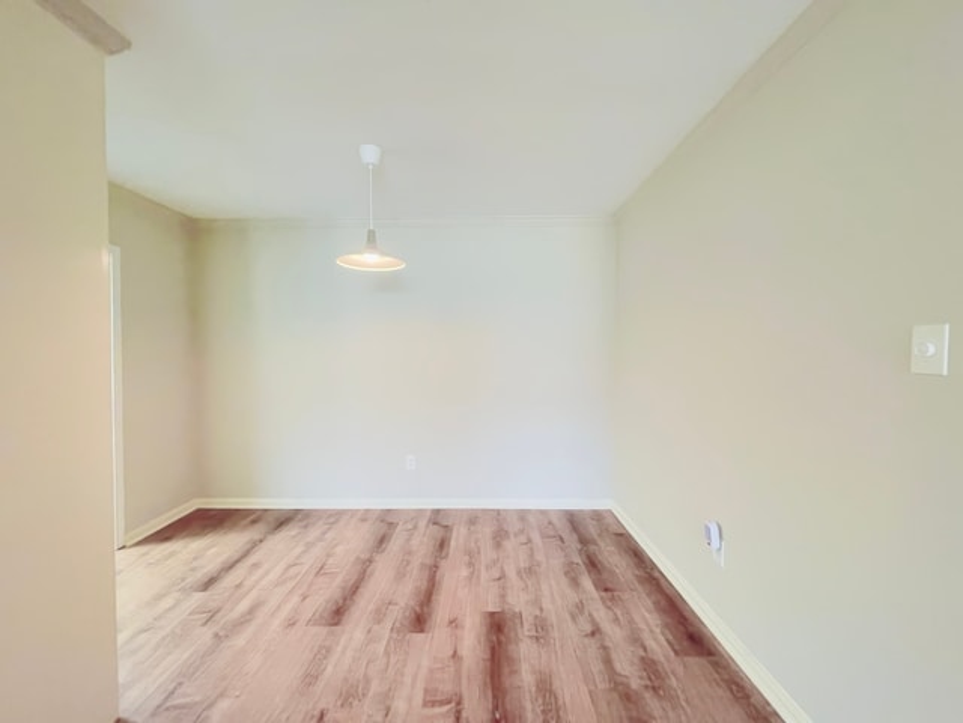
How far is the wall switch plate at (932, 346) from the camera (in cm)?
112.2
